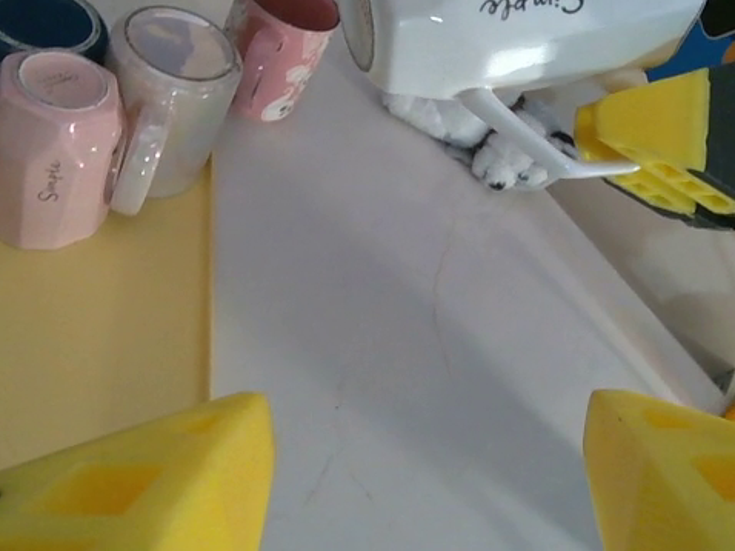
Would panning the wrist camera slightly left bring the white mug at (x=174, y=62) nearer the image centre?
a. no
b. yes
=> b. yes
Suppose a robot must pull the white mug at (x=174, y=62), not push it, so it lines up with the image centre. Which side of the white mug at (x=174, y=62) should the gripper hold, left or right?
a. left
b. right
=> b. right
